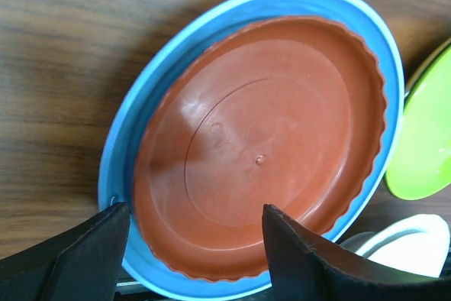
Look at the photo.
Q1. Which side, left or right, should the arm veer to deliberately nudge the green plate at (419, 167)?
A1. right

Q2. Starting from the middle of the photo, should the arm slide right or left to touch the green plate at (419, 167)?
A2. right

